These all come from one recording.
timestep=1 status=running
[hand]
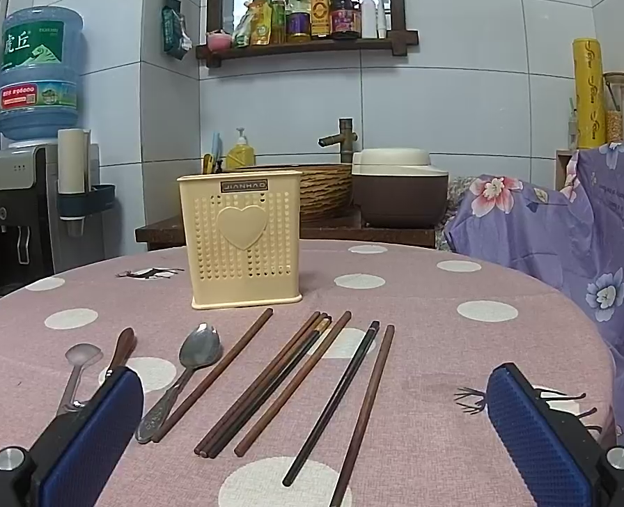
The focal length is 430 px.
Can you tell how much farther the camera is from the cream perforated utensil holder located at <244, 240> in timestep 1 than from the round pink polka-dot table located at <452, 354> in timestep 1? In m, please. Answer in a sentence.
Along the optical axis, the cream perforated utensil holder located at <244, 240> in timestep 1 is offset behind the round pink polka-dot table located at <452, 354> in timestep 1 by 0.122 m.

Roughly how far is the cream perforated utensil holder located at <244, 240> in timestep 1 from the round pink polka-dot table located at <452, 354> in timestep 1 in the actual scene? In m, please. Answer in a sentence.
The vector from the cream perforated utensil holder located at <244, 240> in timestep 1 to the round pink polka-dot table located at <452, 354> in timestep 1 has a length of 0.257 m.

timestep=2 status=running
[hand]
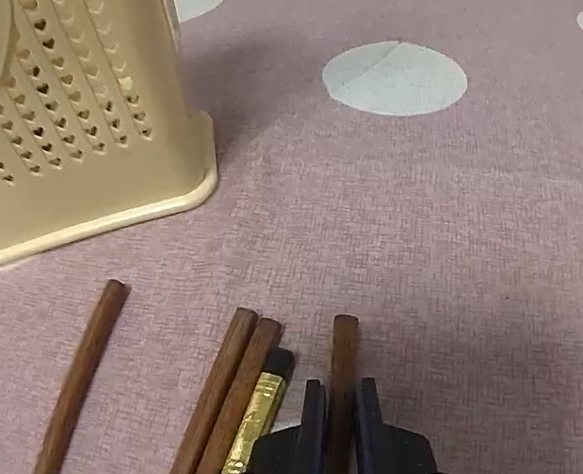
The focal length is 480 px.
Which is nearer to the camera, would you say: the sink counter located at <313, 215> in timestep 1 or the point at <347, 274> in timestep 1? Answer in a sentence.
The nearer to the camera, of the sink counter located at <313, 215> in timestep 1 and the point at <347, 274> in timestep 1, is the point at <347, 274> in timestep 1.

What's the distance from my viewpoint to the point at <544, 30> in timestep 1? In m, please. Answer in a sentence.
The camera depth at the point at <544, 30> in timestep 1 is 1.182 m.

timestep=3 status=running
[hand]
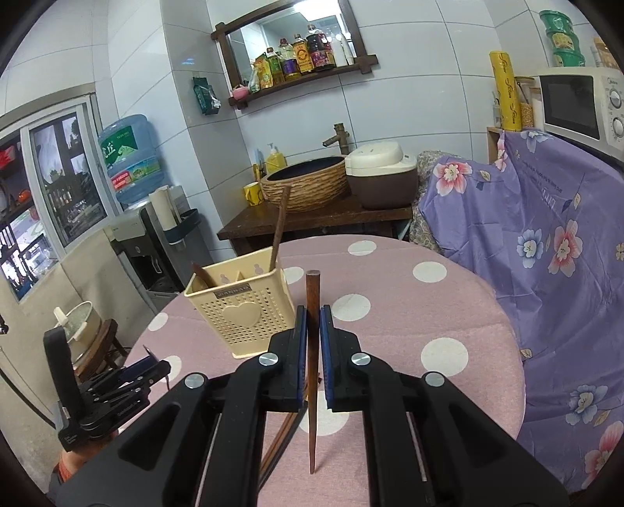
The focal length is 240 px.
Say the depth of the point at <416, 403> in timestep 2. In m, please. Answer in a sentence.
The distance between the lens and the point at <416, 403> in timestep 2 is 0.121 m.

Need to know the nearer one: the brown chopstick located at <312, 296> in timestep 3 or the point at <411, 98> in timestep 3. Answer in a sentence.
Checking the brown chopstick located at <312, 296> in timestep 3 against the point at <411, 98> in timestep 3, the one with less depth is the brown chopstick located at <312, 296> in timestep 3.

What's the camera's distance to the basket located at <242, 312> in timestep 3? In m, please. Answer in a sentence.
The range from the camera to the basket located at <242, 312> in timestep 3 is 0.316 m.

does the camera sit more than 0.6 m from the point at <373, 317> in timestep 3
No

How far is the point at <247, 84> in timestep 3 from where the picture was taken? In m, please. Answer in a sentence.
From where the picture was taken, the point at <247, 84> in timestep 3 is about 1.007 m away.

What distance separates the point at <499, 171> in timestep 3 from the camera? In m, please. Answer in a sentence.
Relative to the camera, the point at <499, 171> in timestep 3 sits at a depth of 0.591 m.

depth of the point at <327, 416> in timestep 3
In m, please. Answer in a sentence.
Seen from the camera, the point at <327, 416> in timestep 3 lies at a depth of 0.251 m.

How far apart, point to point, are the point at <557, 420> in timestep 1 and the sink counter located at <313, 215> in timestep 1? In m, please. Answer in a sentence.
The actual distance between the point at <557, 420> in timestep 1 and the sink counter located at <313, 215> in timestep 1 is close to 1.023 m.

